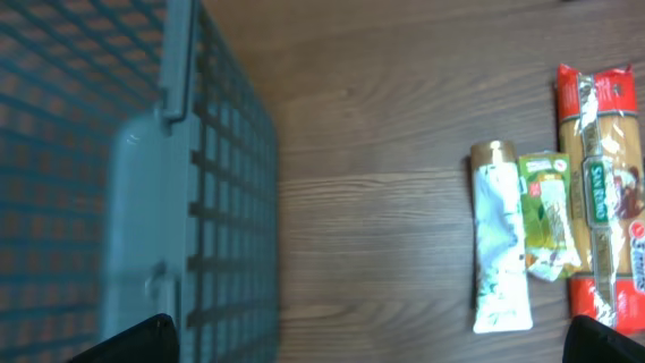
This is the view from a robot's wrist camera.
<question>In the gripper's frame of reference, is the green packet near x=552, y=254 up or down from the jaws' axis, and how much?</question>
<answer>down: 5.7 in</answer>
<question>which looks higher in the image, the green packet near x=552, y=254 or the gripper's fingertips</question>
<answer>the green packet near x=552, y=254</answer>
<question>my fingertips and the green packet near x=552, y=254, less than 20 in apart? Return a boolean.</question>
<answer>true</answer>
